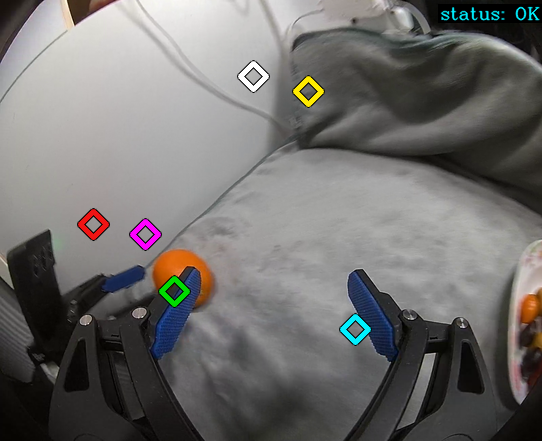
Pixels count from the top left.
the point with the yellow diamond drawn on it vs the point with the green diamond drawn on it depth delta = 209 millimeters
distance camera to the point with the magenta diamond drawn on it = 284 millimeters
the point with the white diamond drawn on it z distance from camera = 303 millimeters
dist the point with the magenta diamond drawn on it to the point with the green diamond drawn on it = 252 millimeters
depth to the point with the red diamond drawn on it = 217 millimeters
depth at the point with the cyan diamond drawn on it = 145 millimeters
